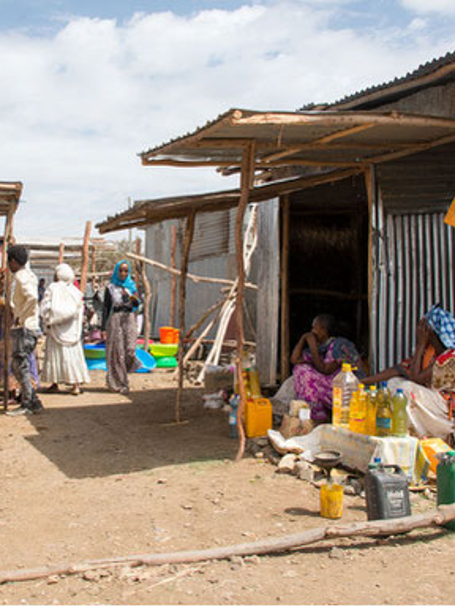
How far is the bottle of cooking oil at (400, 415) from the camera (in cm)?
541.0
